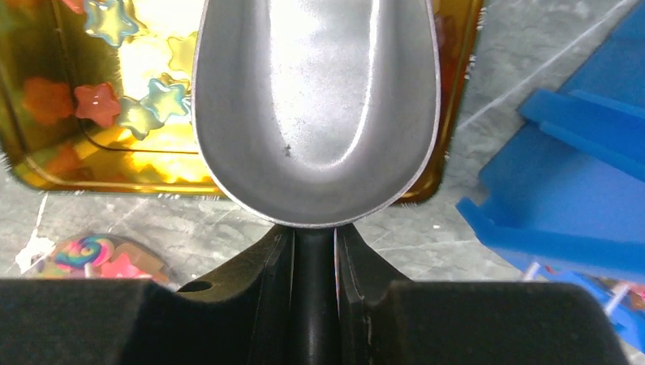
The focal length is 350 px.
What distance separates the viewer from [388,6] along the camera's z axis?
140 millimetres

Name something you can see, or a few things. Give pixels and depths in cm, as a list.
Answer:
- scoop (316, 98): 14.6 cm

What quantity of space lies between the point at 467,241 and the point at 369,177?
0.124 m

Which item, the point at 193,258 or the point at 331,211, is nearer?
the point at 331,211

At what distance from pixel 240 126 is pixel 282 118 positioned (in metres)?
0.019

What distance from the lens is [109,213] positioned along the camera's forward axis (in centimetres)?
20.4

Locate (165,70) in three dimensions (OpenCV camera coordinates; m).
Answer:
(-0.073, -0.053, 0.165)

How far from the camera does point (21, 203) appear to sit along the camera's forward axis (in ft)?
0.651

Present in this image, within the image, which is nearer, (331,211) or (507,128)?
(331,211)

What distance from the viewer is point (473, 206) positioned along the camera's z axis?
17.5 centimetres

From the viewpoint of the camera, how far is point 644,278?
0.106 metres

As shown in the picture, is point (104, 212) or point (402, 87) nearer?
point (402, 87)

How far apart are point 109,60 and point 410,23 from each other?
0.136 metres

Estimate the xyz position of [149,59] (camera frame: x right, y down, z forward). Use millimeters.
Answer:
(-80, -57, 164)

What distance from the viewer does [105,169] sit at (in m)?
0.158

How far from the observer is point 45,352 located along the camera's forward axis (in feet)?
0.101

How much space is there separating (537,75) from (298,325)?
0.571ft

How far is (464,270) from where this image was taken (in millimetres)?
237
